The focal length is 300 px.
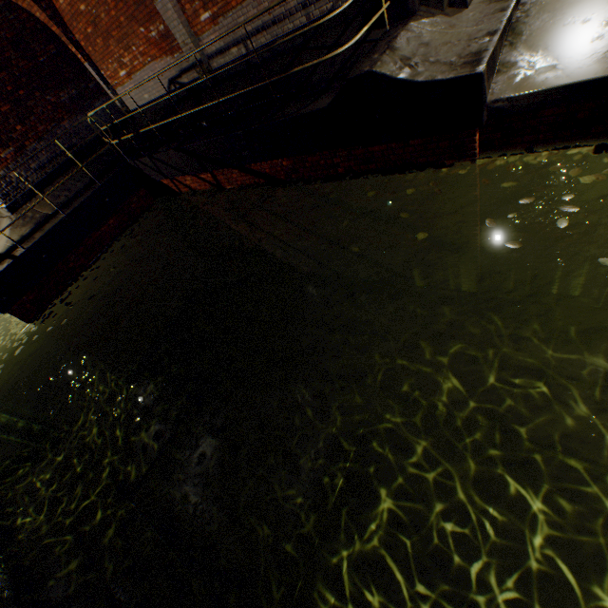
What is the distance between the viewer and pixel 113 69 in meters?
9.34

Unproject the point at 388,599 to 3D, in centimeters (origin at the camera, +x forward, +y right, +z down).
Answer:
(500, 138, 487)

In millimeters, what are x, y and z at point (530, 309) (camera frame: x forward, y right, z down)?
(5848, 4358, 101)

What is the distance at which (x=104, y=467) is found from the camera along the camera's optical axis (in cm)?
891

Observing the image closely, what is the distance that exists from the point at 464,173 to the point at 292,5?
4.86 m

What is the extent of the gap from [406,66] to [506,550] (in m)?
7.32

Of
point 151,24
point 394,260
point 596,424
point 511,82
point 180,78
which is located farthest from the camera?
point 180,78

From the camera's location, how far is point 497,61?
3.96 metres

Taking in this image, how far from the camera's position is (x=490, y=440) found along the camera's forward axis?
5.58 meters

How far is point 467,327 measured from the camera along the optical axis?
6.51 m

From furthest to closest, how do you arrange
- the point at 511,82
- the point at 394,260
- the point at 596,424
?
1. the point at 394,260
2. the point at 596,424
3. the point at 511,82

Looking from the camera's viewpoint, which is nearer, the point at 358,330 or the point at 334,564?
the point at 334,564

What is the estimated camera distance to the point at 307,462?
685 cm

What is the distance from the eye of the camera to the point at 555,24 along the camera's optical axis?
12.4 feet

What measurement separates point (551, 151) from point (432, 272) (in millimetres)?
3045

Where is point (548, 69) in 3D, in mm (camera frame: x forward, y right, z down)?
(3557, 2862, -2740)

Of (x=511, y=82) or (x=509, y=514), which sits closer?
(x=511, y=82)

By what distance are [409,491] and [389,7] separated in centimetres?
826

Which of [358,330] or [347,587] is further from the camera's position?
[358,330]

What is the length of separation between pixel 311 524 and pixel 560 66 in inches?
314

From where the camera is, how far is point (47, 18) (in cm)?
842

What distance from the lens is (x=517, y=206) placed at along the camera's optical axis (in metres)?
4.78

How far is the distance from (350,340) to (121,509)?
732 cm
